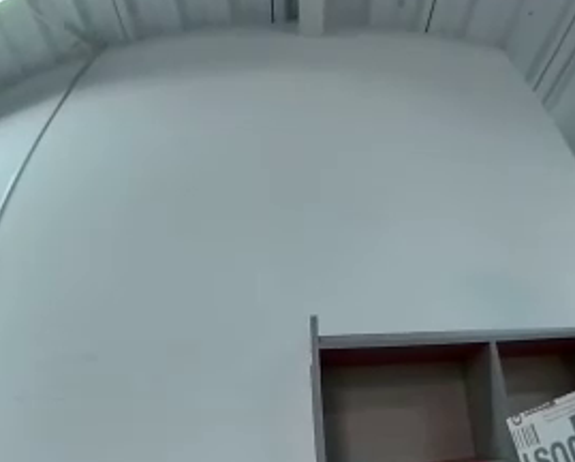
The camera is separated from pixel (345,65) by 1357 mm.
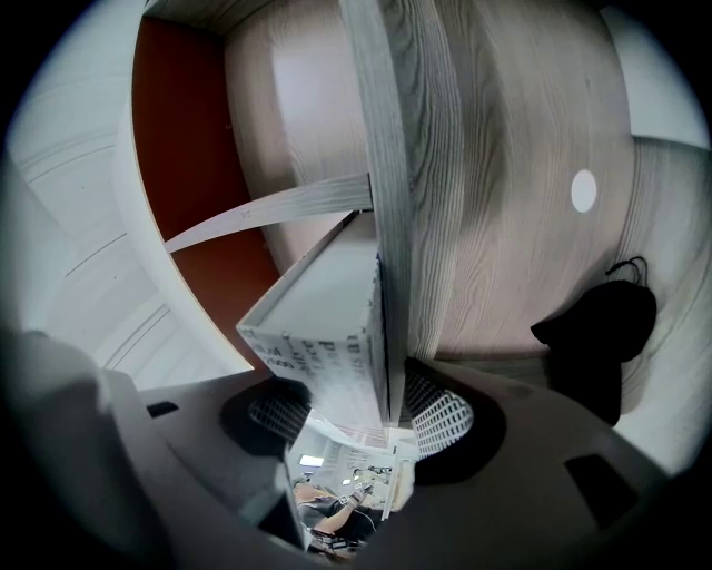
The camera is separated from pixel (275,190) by 196 mm.
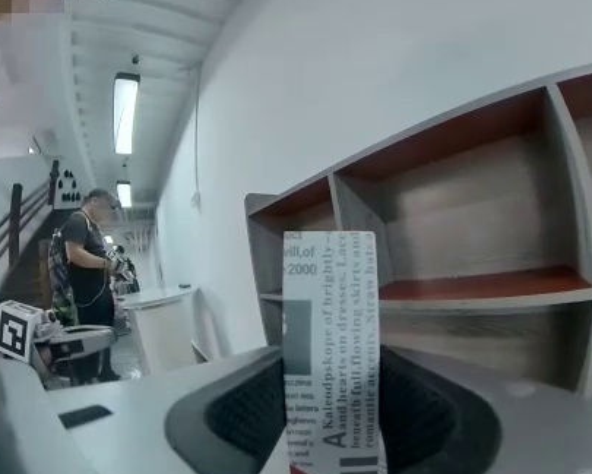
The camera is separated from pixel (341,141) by 514 mm.
